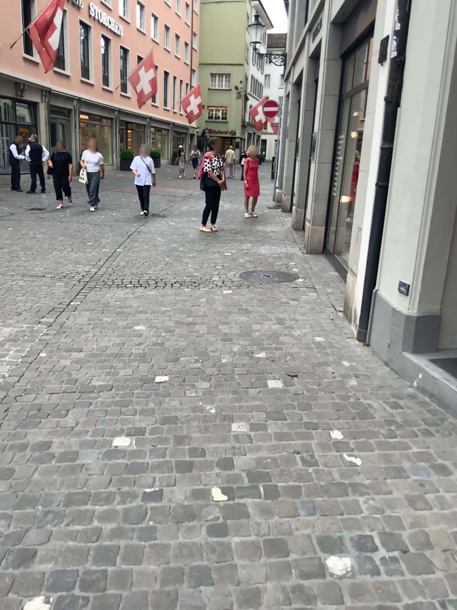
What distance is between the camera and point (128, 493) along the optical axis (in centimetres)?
211

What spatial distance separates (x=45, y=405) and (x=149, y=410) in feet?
1.95

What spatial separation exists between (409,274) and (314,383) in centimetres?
92

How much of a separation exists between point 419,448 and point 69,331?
2743 millimetres

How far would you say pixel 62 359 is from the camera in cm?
347

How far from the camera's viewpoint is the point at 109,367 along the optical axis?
3383 mm

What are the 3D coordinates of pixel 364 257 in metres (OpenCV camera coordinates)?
(1.05, -0.31, 3.88)

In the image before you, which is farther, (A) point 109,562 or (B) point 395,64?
(B) point 395,64

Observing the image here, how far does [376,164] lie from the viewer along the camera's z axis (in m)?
3.63

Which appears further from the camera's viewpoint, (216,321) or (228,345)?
(216,321)

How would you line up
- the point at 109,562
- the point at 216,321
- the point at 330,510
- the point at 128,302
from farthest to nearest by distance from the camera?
the point at 128,302 > the point at 216,321 > the point at 330,510 > the point at 109,562

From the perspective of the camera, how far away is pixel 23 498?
2082mm

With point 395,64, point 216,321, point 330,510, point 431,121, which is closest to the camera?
point 330,510

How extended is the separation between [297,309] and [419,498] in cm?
270

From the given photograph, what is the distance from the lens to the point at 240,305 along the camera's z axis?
4.81 m

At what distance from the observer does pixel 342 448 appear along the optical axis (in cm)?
245

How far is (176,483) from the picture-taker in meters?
2.18

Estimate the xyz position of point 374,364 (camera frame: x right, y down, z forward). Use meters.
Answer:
(1.00, 0.45, 3.47)

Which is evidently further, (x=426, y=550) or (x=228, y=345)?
(x=228, y=345)

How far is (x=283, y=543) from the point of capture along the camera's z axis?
1.85m

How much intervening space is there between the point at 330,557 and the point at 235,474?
58 cm

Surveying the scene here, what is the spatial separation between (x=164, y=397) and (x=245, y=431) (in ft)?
1.96

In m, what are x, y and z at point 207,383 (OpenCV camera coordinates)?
(-0.13, 0.54, 3.18)
